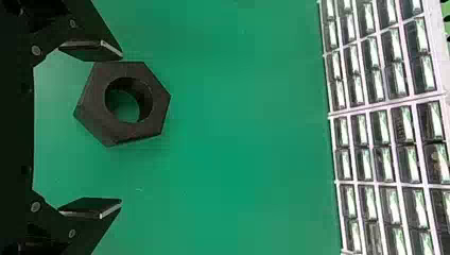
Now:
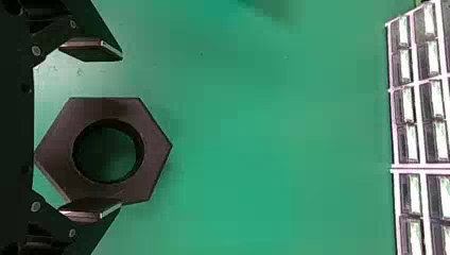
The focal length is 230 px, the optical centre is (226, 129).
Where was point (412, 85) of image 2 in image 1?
[338, 50]
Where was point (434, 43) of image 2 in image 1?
[351, 15]
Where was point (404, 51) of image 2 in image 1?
[332, 23]
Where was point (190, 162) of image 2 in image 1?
[179, 114]
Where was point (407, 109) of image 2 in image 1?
[336, 69]
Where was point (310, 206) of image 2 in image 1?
[271, 145]
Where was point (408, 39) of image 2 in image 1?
[333, 13]
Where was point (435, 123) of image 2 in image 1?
[354, 77]
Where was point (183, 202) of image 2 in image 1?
[178, 144]
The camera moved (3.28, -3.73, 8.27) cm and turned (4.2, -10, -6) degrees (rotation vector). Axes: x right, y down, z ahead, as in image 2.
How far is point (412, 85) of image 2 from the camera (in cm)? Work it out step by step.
In image 1: (338, 50)
Lens distortion: small
With the camera's turn undone = (338, 50) rotated by (-4.2, 10, 6) degrees = (397, 76)
Disparity in x = 397 - 412 = -15 px
Pixels from centre = 397 - 226 = 171 px
Depth = (focal length · move right - pixels from centre · move ahead) / disparity = (230 · 3.28 - 171 · 8.27) / (-15) = (754.4 - 1414.17) / (-15) = -659.77 / (-15) = 44.0 cm
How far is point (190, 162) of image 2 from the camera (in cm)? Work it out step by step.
In image 1: (179, 114)
Lens distortion: small
With the camera's turn undone = (179, 114) rotated by (-4.2, 10, 6) degrees = (221, 128)
Disparity in y = 128 - 162 = -34 px
Pixels from centre = 128 - 129 = -1 px
Depth = (focal length · move down - pixels from centre · move ahead) / disparity = (230 · (-3.73) - (-1) · 8.27) / (-34) = (-857.9 - (-8.27)) / (-34) = -849.63 / (-34) = 25.0 cm
